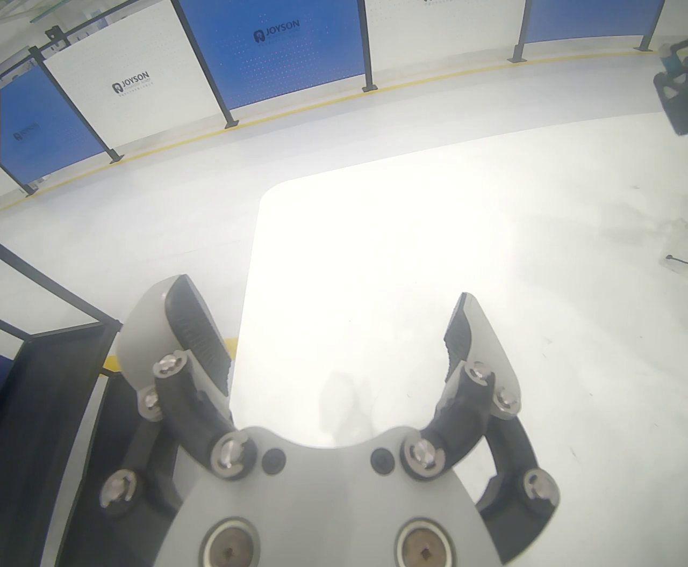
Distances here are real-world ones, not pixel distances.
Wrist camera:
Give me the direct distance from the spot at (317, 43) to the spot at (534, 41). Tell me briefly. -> They're about 2.05 m apart.
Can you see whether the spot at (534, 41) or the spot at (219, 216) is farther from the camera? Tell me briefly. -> The spot at (534, 41) lies farther out.
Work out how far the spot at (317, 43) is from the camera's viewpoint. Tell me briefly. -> Approximately 2.18 m.
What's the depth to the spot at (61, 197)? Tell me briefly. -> 2.60 m from the camera.
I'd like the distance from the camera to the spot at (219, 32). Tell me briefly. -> Estimated at 2.04 m.
